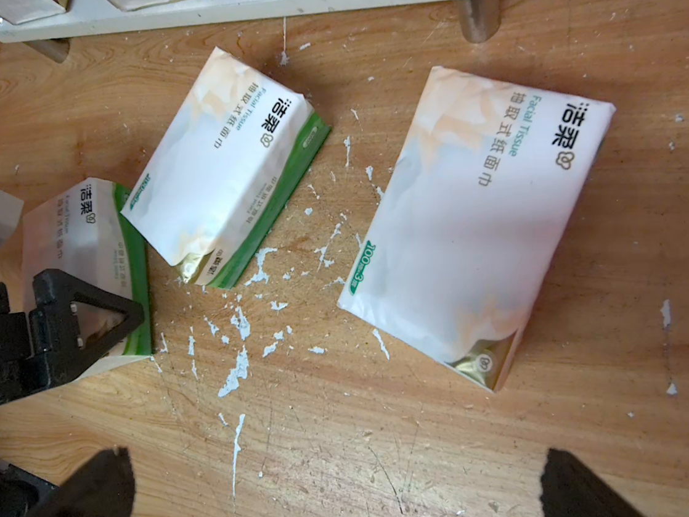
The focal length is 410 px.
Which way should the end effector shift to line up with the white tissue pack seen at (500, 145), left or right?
Right.

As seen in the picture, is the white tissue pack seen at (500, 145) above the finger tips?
Yes.

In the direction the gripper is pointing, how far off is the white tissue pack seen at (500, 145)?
13.5 cm.

